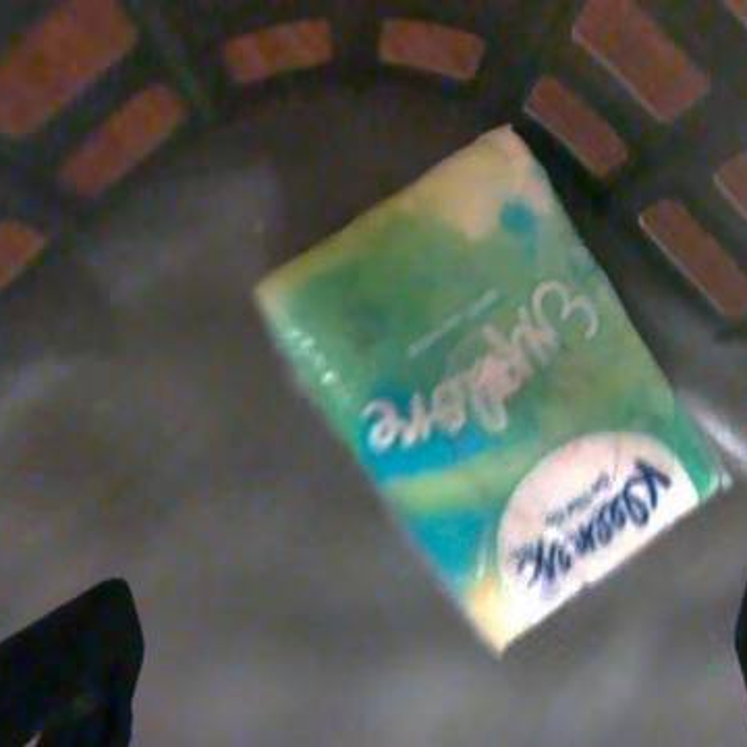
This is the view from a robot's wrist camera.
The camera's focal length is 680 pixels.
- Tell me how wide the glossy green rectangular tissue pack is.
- 0.050 m
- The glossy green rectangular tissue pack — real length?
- 0.071 m
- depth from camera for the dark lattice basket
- 0.126 m
